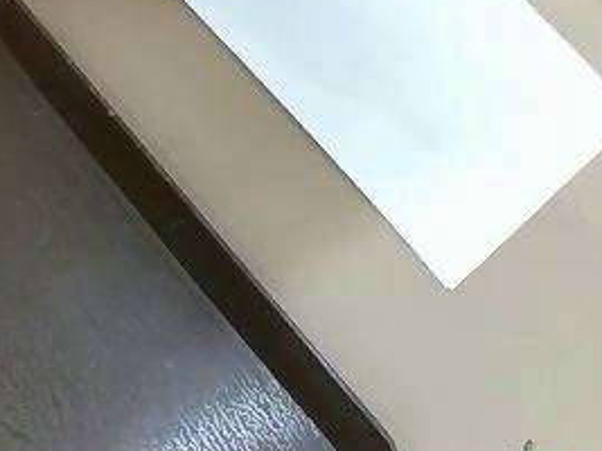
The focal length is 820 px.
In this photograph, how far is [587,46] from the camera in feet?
1.87

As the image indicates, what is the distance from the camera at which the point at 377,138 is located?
0.50m

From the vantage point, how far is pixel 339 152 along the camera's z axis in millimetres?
489

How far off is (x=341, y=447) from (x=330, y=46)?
9.99 inches

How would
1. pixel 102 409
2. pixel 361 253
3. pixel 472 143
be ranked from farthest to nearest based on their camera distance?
pixel 472 143 > pixel 361 253 > pixel 102 409

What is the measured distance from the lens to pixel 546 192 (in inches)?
20.21

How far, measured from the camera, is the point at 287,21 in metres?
0.52

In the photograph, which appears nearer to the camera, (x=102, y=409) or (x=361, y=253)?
(x=102, y=409)

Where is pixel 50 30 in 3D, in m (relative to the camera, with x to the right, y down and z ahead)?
(-0.144, -0.113, 0.446)

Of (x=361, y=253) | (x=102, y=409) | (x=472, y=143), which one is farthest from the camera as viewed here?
(x=472, y=143)

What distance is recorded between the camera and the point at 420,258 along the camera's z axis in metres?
0.47

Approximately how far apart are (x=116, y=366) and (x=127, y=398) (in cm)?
1.7

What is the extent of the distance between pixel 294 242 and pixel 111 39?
0.558 ft

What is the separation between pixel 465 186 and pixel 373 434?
0.570 feet

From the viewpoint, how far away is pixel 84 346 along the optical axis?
1.337 feet

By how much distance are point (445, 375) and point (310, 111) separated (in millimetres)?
178

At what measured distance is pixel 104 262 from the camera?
426 millimetres

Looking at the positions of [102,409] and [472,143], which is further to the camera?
[472,143]

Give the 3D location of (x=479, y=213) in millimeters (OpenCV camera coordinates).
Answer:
(110, -8, 495)

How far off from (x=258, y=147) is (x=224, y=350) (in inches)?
4.95

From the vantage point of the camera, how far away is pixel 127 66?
1.576 ft

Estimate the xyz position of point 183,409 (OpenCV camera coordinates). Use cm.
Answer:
(-6.0, 9.4, 40.7)
